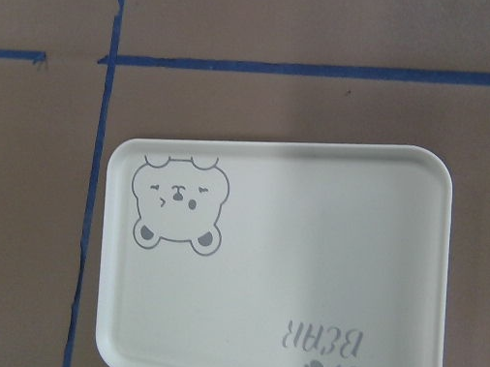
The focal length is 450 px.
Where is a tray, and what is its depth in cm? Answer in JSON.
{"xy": [273, 273], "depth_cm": 38.9}
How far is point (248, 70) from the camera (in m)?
0.407
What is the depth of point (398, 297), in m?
0.354
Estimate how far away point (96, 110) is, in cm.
46.4
